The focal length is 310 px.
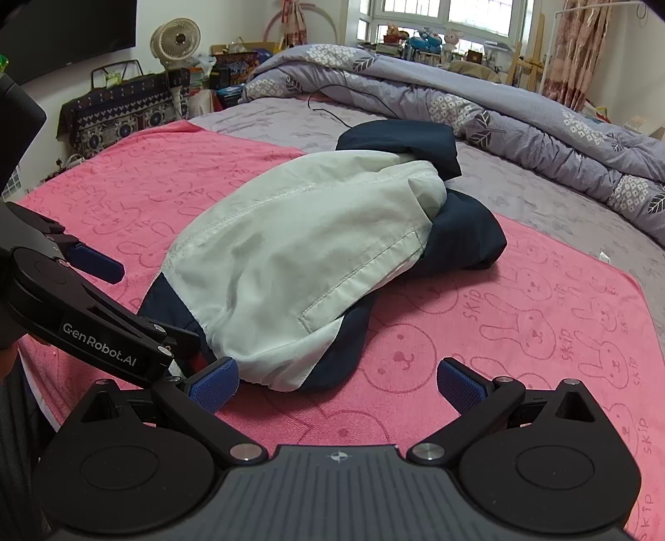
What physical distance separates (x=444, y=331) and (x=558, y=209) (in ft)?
1.91

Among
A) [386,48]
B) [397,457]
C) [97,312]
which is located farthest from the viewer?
[386,48]

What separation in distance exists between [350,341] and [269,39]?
2.90 meters

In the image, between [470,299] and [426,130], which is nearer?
[470,299]

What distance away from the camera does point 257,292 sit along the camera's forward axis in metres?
0.18

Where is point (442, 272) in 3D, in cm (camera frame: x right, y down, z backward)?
(10.6, -1.5, -30.8)

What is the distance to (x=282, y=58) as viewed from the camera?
933mm

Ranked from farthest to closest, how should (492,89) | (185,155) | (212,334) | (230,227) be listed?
(492,89) > (185,155) > (230,227) > (212,334)

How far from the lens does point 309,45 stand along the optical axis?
0.93 m

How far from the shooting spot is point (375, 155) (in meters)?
0.38

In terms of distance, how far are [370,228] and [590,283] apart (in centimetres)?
41.4

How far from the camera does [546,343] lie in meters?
0.28

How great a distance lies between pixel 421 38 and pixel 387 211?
119.59 inches

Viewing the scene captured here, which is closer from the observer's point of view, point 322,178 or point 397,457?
point 397,457

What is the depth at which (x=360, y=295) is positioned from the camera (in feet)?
0.70

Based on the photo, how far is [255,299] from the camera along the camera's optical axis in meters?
0.18

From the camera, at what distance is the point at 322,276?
8.09 inches

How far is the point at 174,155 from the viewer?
54.3cm

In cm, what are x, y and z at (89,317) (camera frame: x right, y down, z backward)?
(-9.3, 1.1, -8.8)

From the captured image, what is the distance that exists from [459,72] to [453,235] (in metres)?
1.64

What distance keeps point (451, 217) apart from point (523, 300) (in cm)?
14.8

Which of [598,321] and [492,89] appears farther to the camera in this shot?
[492,89]

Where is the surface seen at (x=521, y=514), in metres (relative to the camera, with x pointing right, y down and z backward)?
(0.030, 0.037, -0.033)
